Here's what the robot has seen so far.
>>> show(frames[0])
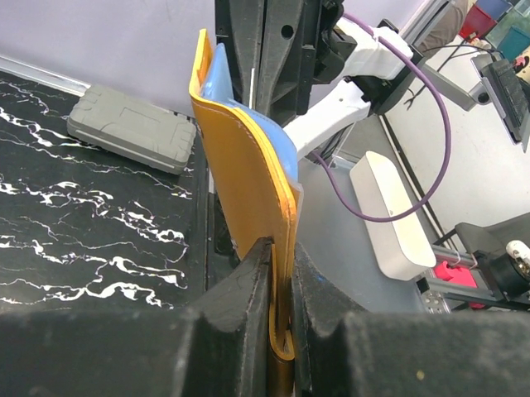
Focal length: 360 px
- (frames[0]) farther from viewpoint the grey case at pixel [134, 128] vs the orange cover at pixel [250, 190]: The grey case.
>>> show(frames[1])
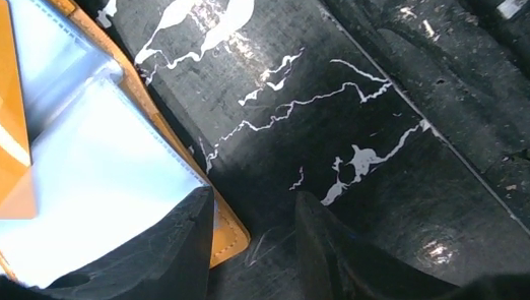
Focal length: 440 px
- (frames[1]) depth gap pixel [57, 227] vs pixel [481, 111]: 2.3 centimetres.
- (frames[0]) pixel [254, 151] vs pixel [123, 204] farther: Pixel [123, 204].
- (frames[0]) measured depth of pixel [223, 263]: 60.2 centimetres.
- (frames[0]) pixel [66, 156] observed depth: 59.1 centimetres.
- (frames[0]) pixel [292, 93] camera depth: 26.6 centimetres.
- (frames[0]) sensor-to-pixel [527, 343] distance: 3.0 centimetres.
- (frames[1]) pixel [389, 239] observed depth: 15.1 centimetres.
